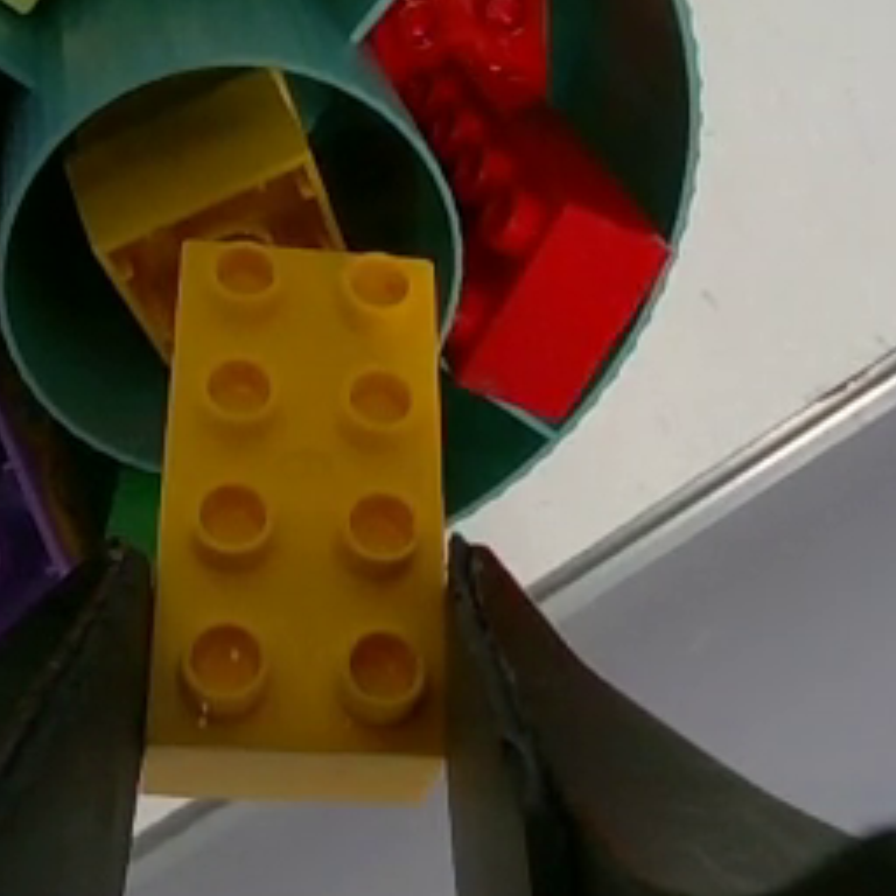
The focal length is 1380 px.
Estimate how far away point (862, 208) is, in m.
0.338
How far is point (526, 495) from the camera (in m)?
0.368
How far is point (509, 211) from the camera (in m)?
0.193
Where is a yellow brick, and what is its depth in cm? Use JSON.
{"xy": [299, 561], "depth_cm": 14.7}
